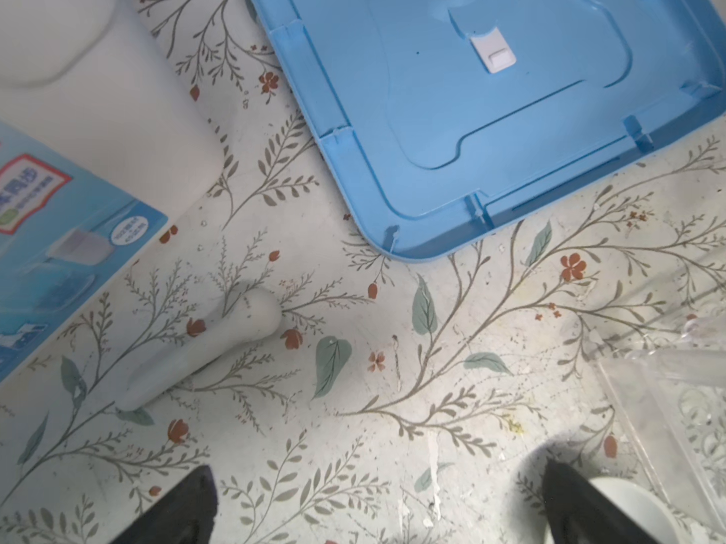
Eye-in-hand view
Input: Gripper needs to face the blue lid. What's the shift across and up/down (centimetres)?
Output: 4.8cm to the right, 6.9cm up
Input: Forward distance along the gripper's axis, fingertips to the blue lid (centimetres)?
Output: ~15.6cm
